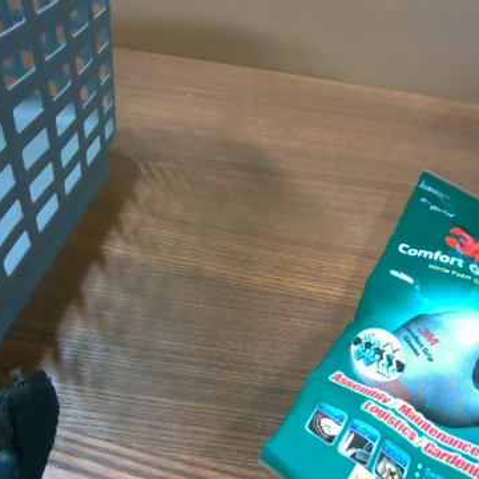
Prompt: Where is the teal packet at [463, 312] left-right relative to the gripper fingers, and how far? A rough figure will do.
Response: right 12 centimeters

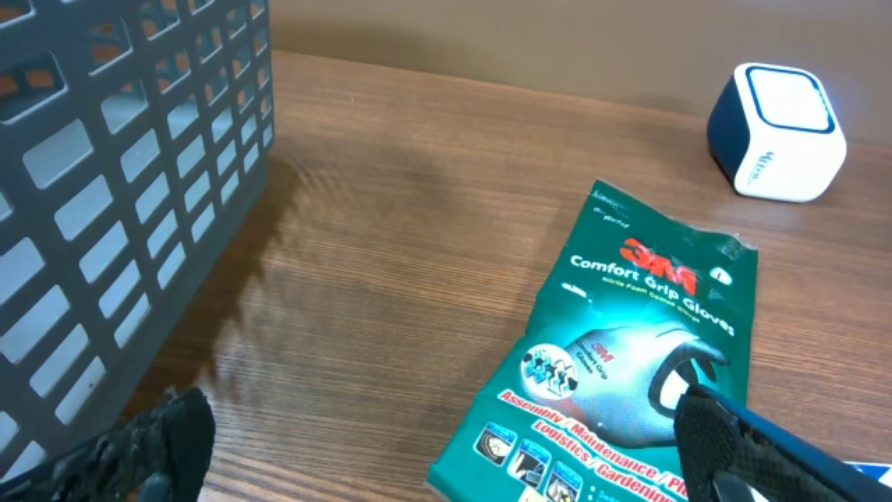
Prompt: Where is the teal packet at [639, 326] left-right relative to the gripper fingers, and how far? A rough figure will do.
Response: right 12 centimeters

